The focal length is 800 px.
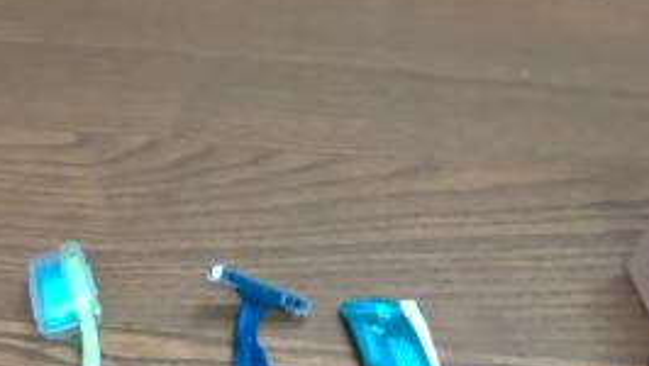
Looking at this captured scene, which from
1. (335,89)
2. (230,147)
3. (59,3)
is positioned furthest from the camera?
(59,3)

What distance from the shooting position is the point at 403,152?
417 mm

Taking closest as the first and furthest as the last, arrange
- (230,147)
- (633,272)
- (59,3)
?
(633,272), (230,147), (59,3)

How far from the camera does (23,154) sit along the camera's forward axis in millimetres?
373

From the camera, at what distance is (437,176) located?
407 millimetres

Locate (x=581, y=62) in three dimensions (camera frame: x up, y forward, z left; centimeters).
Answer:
(7.9, 52.1, -16.6)

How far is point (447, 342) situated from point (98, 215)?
0.515 ft

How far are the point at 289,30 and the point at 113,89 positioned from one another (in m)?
0.129

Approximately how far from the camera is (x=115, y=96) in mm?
420

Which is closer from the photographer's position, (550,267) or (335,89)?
(550,267)

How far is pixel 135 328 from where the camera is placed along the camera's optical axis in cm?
30.5

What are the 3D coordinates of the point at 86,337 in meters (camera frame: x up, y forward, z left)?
(-0.056, 0.288, 0.086)

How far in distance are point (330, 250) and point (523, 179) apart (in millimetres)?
120

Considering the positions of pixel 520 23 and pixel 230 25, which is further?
pixel 520 23

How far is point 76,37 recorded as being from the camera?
0.462m

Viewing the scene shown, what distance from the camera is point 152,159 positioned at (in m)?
0.384

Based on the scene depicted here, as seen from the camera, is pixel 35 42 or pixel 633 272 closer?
pixel 633 272

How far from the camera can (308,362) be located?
306 mm

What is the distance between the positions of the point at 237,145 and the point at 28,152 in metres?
0.103

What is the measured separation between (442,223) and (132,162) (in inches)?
5.91

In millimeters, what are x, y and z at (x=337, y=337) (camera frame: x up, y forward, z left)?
(-59, 318, -4)

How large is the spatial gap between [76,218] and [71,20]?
182 millimetres

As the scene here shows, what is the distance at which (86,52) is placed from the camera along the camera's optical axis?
452 millimetres
